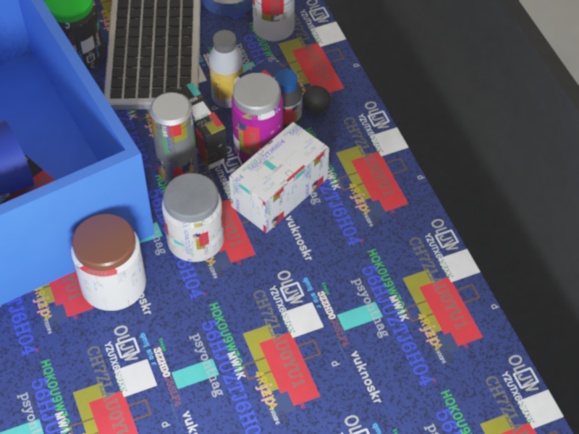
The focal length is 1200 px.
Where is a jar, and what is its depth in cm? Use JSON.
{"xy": [108, 262], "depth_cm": 139.3}
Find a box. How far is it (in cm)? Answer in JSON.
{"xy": [206, 128], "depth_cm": 154.8}
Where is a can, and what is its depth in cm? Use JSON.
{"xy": [174, 135], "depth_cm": 149.4}
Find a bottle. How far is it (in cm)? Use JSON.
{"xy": [290, 97], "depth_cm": 158.6}
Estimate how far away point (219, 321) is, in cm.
146.8
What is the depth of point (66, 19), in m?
1.607
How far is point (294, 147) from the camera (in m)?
1.536
